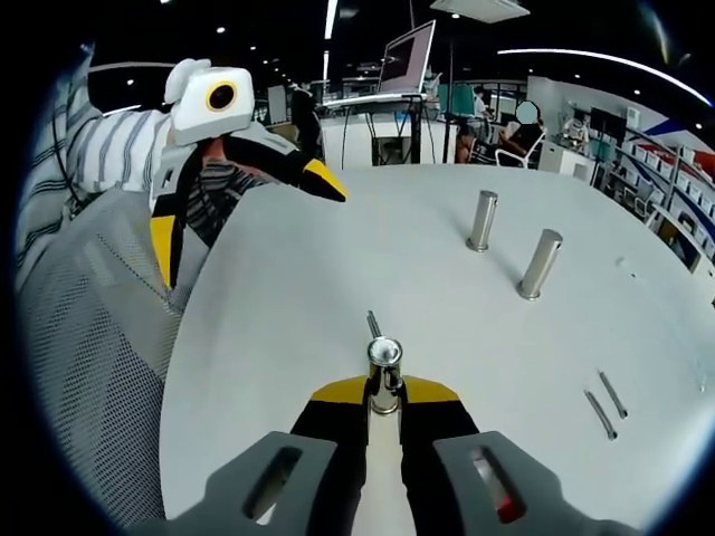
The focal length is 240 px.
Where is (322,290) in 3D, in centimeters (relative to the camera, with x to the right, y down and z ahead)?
(-4.3, 1.5, 19.9)

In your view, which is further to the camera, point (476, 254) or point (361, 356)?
point (476, 254)

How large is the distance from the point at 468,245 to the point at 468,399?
17.1 cm

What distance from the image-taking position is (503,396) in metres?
0.119

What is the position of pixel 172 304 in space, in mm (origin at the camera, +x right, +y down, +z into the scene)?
(-220, 35, 190)

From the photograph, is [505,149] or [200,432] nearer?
[200,432]

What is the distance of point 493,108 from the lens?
12.587ft

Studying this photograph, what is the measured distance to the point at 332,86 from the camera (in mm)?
3749

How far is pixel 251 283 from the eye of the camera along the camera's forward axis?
209 millimetres

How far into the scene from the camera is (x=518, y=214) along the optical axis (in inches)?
12.39

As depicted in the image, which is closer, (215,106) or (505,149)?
(215,106)

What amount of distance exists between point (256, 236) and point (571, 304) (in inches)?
14.69

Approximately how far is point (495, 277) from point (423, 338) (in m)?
0.103

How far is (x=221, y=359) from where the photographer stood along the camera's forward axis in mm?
144

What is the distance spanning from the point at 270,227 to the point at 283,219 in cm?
2.4

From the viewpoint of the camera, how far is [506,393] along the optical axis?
12.1 centimetres

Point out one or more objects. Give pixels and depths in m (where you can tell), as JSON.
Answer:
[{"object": "grey mesh chair", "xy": [95, 336]}, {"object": "metal pin", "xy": [385, 372], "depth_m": 0.087}, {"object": "cotter pin", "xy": [371, 324]}]

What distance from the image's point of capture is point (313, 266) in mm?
226
